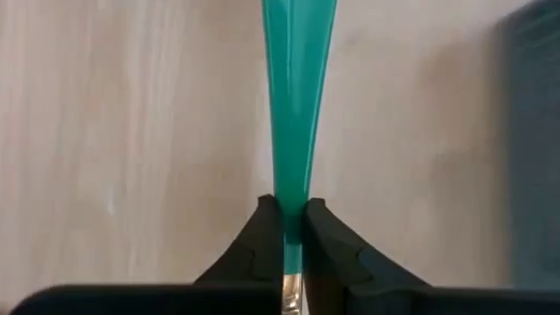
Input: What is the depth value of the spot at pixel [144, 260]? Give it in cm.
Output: Around 18.1 centimetres
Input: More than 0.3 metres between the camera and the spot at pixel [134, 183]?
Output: No
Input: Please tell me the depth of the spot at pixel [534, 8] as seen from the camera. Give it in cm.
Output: Around 19.4 centimetres
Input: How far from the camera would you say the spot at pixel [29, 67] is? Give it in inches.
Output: Around 6.9 inches
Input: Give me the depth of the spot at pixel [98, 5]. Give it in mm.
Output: Around 185 millimetres
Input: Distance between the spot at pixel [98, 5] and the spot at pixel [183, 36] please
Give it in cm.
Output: Around 4.9 centimetres
